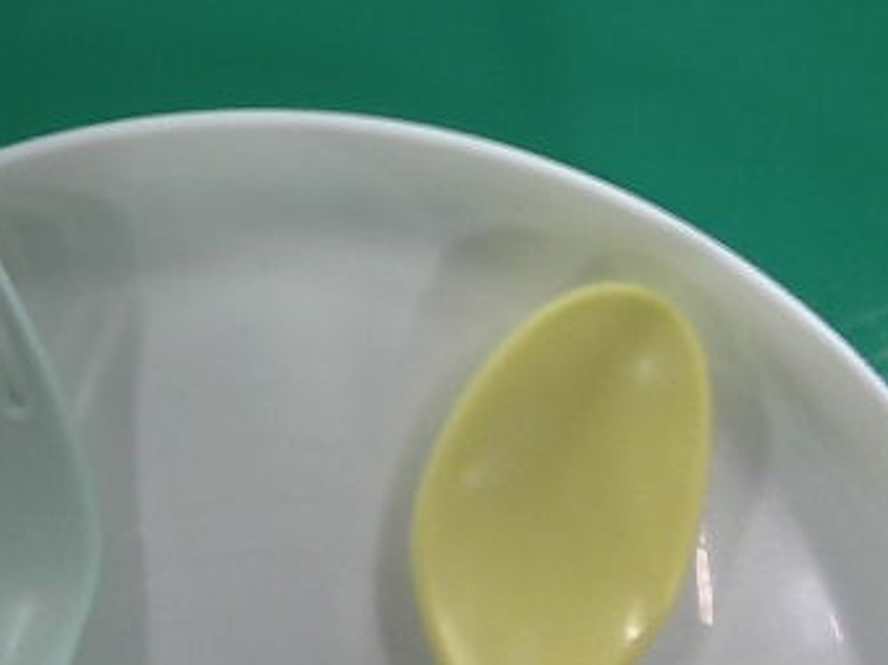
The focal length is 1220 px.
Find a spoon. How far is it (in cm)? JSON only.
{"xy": [556, 501], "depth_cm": 14.5}
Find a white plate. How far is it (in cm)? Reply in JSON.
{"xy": [265, 291], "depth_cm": 15.0}
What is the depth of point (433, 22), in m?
0.152
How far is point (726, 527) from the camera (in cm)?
15.0
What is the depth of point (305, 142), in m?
0.136
